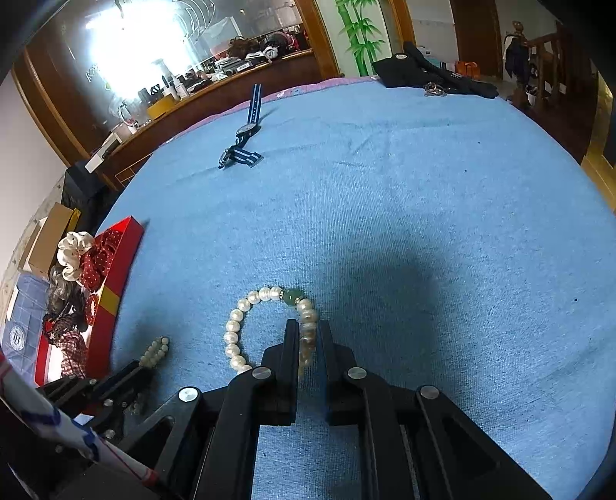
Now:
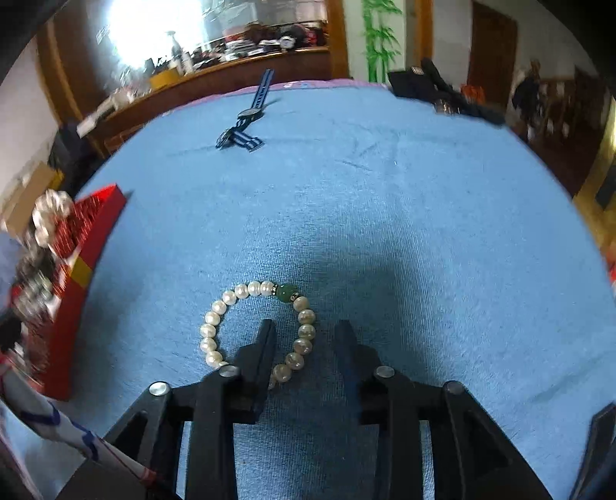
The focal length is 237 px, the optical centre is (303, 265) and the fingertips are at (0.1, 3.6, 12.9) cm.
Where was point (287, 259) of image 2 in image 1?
[293, 264]
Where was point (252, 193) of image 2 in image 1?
[256, 207]
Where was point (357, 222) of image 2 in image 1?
[355, 220]
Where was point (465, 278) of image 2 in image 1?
[467, 259]
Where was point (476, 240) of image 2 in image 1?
[476, 220]
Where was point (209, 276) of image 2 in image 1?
[224, 289]
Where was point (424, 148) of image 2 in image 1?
[417, 135]
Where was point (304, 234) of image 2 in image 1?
[307, 239]
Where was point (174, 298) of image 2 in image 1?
[195, 312]
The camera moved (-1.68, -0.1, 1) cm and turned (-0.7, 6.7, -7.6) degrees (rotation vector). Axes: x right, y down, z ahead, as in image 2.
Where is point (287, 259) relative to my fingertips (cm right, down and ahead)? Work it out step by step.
Match in image 1: (293, 264)
Lens distortion: small
Without the rotation = (293, 264) rotated by (0.7, -6.7, 7.6) degrees = (265, 258)
Shift in x = 265 - 287 = -22 px
Pixels from centre = 265 - 303 = -38 px
Depth = (focal length × move right - pixels from centre × move ahead) / shift = (237 × (-1.68) - (-38) × 1) / (-22) = (-398.16 - (-38)) / (-22) = -360.16 / (-22) = 16.4 cm
Right of the camera = (x - centre x) × depth / focal length = (287 - 303) × 16.4 / 237 = -1.1 cm
Down from the camera = (y - centre y) × depth / focal length = (259 - 265) × 16.4 / 237 = -0.4 cm
From the fingertips = (right, down, depth) - fingertips = (-1.1, -0.4, 16.4) - (0.1, 3.6, 12.9) = (-1.2, -4.0, 3.5) cm
Between the fingers? no
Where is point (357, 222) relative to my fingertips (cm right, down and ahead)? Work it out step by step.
Match in image 1: (355, 220)
Lens distortion: small
Without the rotation = (355, 220) rotated by (0.7, -6.7, 7.6) degrees = (332, 223)
Shift in x = 332 - 357 = -25 px
Pixels from centre = 332 - 303 = 29 px
Depth = (focal length × move right - pixels from centre × move ahead) / shift = (237 × (-1.68) - 29 × 1) / (-25) = (-398.16 - 29) / (-25) = -427.16 / (-25) = 17.1 cm
Right of the camera = (x - centre x) × depth / focal length = (357 - 303) × 17.1 / 237 = 3.9 cm
Down from the camera = (y - centre y) × depth / focal length = (222 - 265) × 17.1 / 237 = -3.1 cm
From the fingertips = (right, down, depth) - fingertips = (3.9, -3.1, 17.1) - (0.1, 3.6, 12.9) = (3.8, -6.7, 4.2) cm
Between the fingers? no
